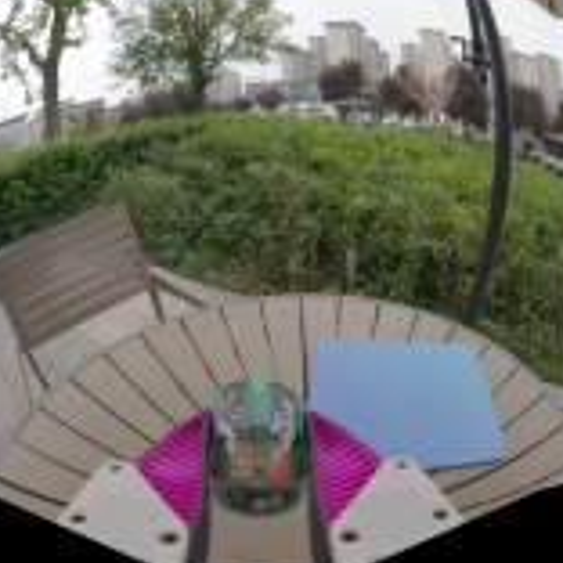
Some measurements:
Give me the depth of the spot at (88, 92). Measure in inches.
141.1 in
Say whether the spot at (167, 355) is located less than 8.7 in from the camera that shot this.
no
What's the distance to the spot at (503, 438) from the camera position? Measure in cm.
27.9 cm
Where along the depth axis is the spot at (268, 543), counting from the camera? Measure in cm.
21.6 cm
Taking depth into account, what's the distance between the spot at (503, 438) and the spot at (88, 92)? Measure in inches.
222.9 in
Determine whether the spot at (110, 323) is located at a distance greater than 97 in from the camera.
no
